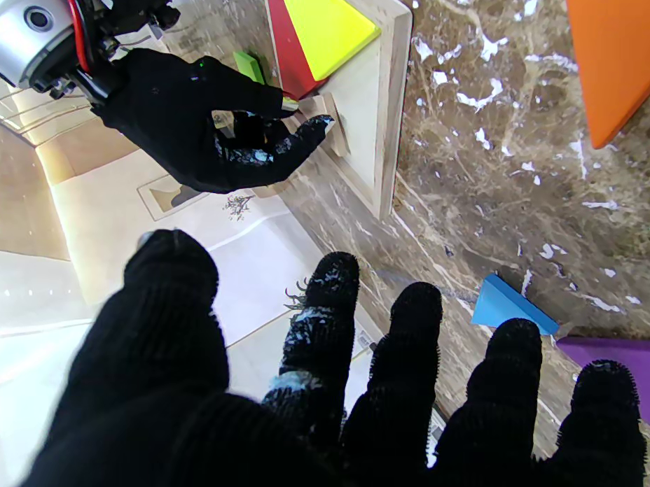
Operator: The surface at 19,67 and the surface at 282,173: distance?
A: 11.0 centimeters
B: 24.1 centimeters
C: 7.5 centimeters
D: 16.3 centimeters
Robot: D
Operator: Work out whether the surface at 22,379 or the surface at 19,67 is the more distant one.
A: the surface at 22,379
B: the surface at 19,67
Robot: A
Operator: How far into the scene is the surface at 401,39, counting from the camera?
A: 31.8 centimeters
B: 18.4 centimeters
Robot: B
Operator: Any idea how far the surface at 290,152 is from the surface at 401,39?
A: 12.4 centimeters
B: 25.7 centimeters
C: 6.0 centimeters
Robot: A
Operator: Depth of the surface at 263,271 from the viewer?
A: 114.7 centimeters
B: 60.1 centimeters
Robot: B
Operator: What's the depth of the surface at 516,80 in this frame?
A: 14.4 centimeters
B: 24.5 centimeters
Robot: A
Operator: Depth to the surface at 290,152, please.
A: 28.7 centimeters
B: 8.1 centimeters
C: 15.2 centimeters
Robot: A
